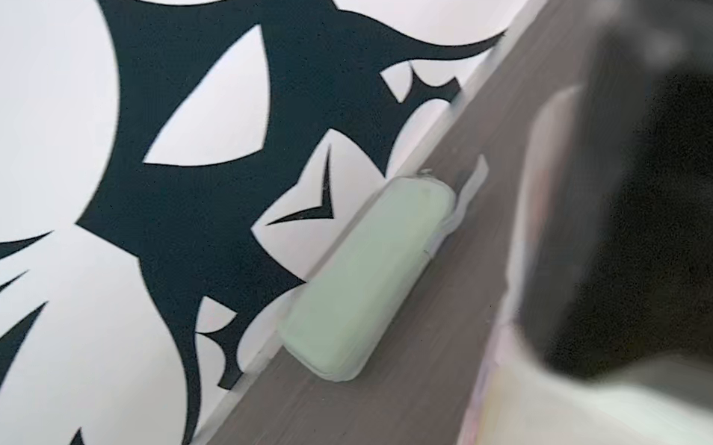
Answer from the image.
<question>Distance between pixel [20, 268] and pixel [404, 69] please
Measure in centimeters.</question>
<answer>roughly 32.2 cm</answer>
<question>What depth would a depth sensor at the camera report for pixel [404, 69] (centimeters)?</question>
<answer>roughly 47.5 cm</answer>
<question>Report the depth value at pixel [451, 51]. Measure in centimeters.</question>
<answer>roughly 49.9 cm</answer>
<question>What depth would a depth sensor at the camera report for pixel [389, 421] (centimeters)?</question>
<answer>roughly 37.2 cm</answer>
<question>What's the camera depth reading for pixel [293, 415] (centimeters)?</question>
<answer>roughly 41.9 cm</answer>
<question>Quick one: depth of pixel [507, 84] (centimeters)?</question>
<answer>roughly 47.1 cm</answer>
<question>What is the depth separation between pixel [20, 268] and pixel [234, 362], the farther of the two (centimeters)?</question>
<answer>roughly 12.4 cm</answer>
